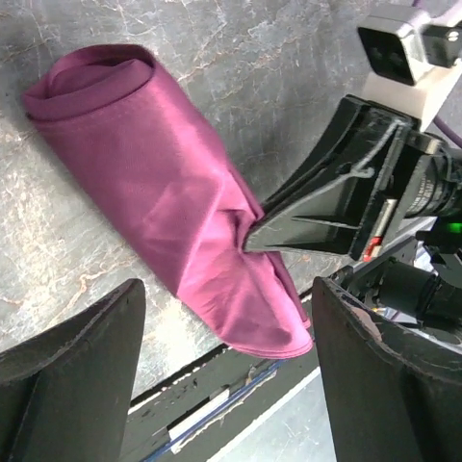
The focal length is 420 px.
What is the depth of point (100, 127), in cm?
18.9
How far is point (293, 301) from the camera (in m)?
0.29
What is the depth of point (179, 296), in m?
0.27
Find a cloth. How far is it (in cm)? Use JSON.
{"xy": [121, 125], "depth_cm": 19.1}
